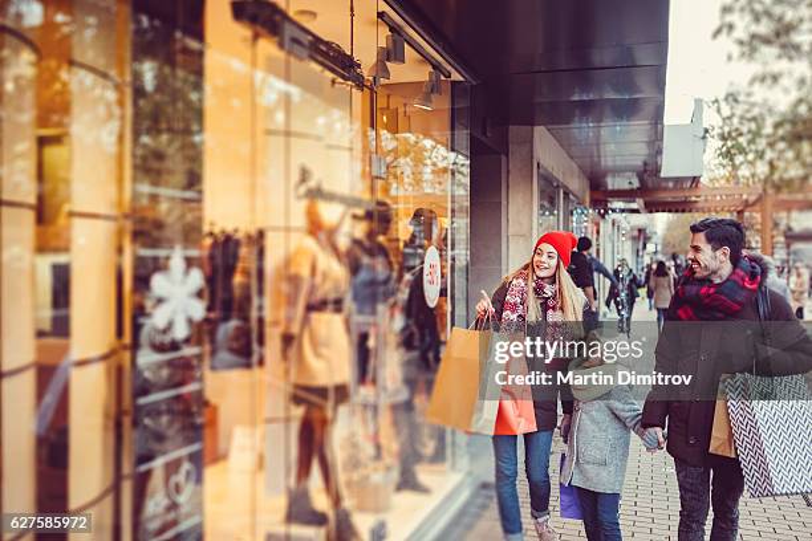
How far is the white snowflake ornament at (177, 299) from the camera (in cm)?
251.8
